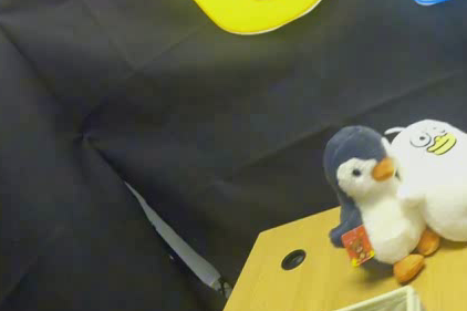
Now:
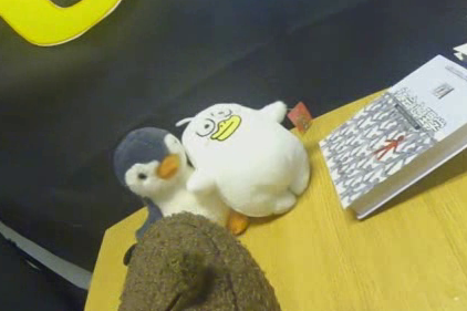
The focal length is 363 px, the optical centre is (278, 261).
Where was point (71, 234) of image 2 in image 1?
[217, 230]
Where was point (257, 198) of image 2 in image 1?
[463, 220]
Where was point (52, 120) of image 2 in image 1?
[232, 110]
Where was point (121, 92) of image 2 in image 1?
[311, 94]
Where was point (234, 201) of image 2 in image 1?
[437, 220]
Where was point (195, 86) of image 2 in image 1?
[388, 102]
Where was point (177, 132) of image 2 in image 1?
[387, 139]
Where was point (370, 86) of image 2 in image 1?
out of view
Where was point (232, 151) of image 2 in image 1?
[446, 167]
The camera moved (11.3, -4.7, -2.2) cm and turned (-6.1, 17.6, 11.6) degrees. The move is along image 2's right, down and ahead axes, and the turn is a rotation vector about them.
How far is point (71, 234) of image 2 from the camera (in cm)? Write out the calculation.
In image 1: (217, 230)
Lens distortion: too large to triangulate
Depth ≈ 96.0 cm
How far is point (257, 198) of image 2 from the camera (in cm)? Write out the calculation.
In image 1: (463, 220)
Lens distortion: too large to triangulate
Depth ≈ 50.6 cm
